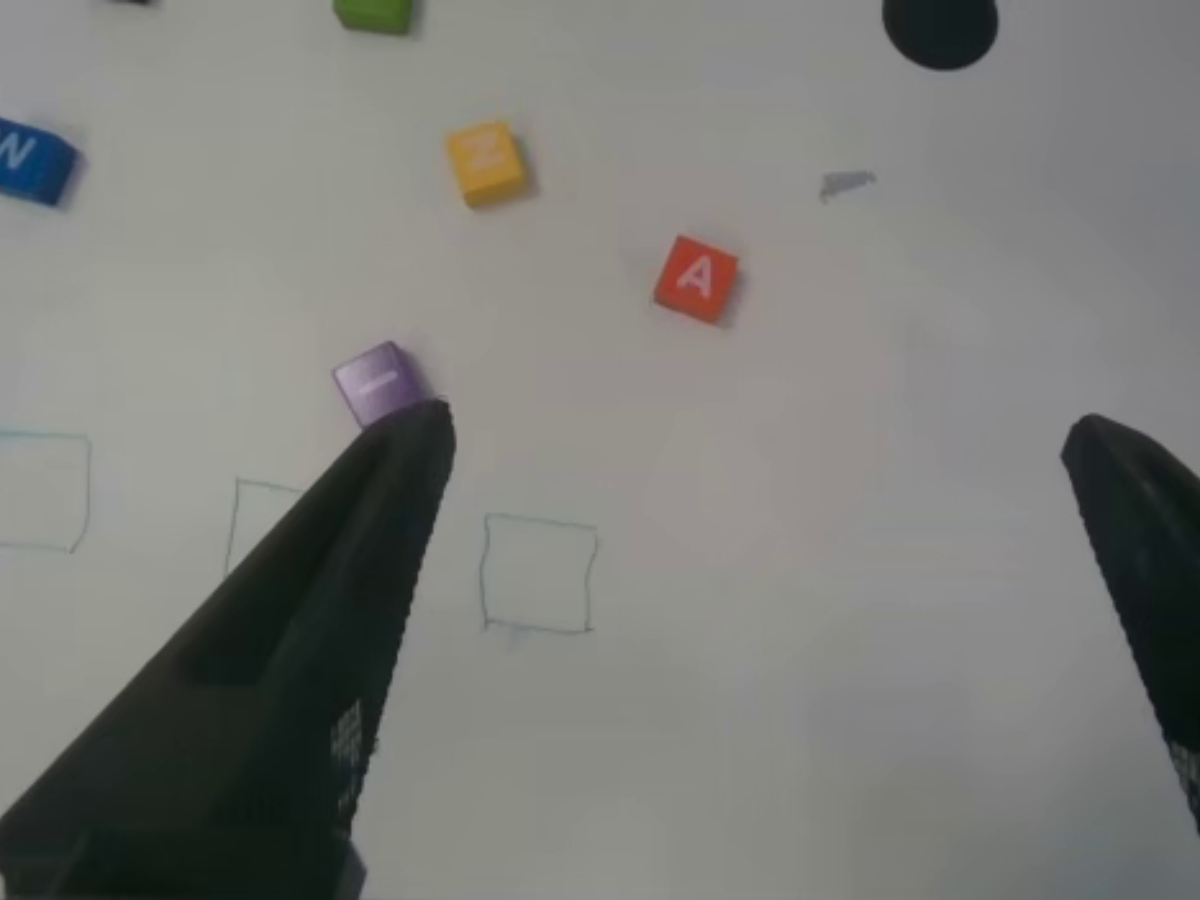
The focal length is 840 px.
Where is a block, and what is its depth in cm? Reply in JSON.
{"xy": [24, 157], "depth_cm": 36.3}
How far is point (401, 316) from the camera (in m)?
0.38
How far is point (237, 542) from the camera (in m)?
0.36
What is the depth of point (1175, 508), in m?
0.10
